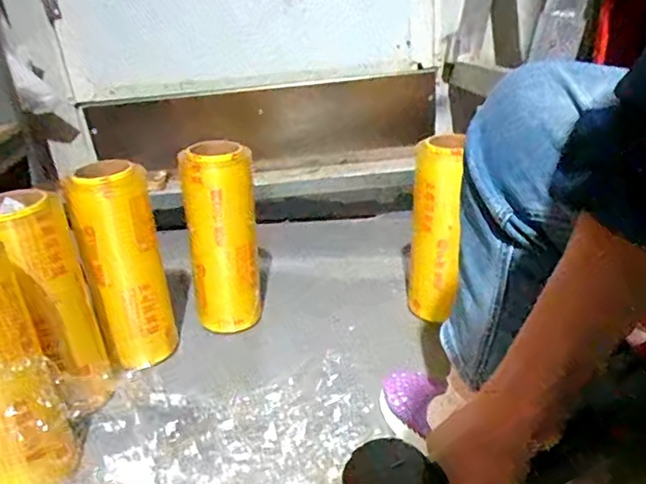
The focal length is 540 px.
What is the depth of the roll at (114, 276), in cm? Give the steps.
Opposite edges: (100, 160), (142, 369)
Physical size ≈ 31.9 cm
Size in pixels = sqrt((142 - 100)^2 + (369 - 160)^2) = 213 px
Depth = focal length * physical size / size in pixels = 540 * 31.9 / 213 = 80.9 cm
